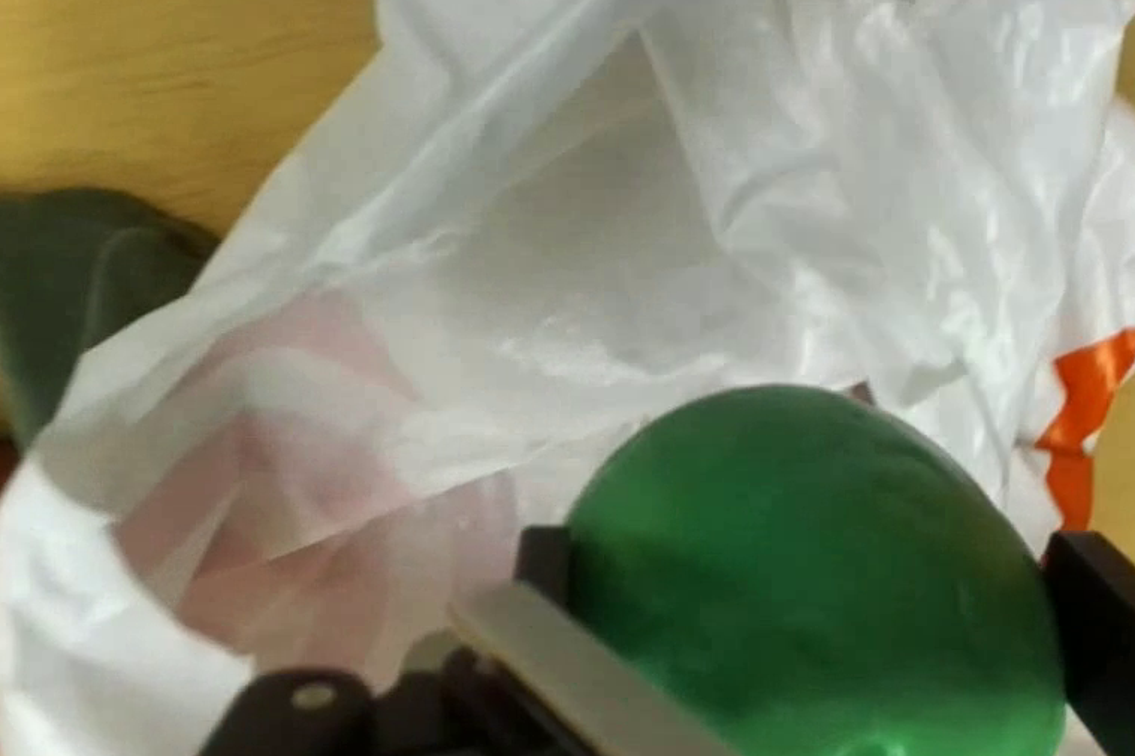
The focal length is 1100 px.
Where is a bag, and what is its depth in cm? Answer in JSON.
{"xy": [733, 148], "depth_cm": 21.9}
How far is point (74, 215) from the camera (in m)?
0.282
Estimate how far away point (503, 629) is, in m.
0.118
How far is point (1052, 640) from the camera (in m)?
0.145
